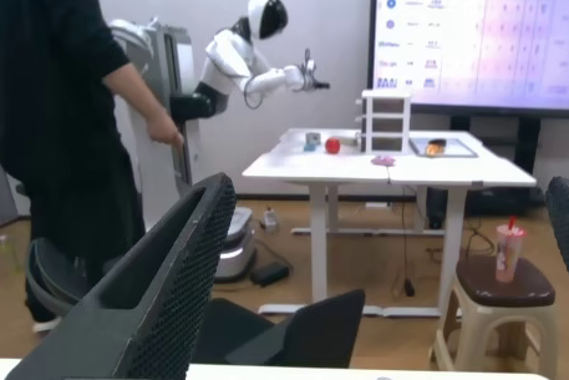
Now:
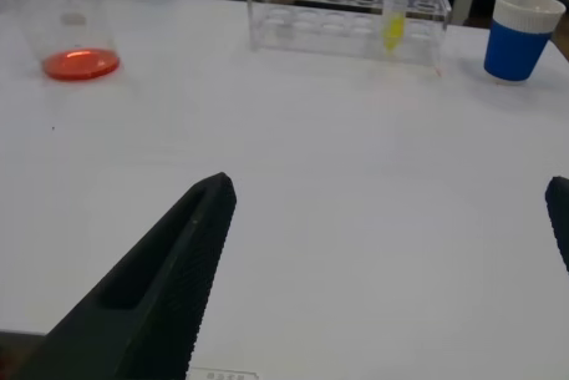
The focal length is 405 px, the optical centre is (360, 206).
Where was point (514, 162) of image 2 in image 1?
out of view
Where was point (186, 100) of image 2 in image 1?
out of view
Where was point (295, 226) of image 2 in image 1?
out of view
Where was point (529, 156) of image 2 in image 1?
out of view
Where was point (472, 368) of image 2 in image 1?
out of view
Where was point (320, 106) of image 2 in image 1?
out of view
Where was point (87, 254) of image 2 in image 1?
out of view
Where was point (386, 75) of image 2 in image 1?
out of view
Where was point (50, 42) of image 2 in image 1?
out of view
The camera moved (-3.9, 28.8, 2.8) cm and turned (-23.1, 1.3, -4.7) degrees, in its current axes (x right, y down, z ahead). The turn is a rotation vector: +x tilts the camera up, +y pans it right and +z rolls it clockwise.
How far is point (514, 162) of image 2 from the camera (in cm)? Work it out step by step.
Match in image 1: out of view, so can't triangulate
Depth by eye ~ 38.3 cm
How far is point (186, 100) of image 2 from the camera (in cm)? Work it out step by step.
Match in image 1: out of view, so can't triangulate
Depth by eye ~ 40.9 cm
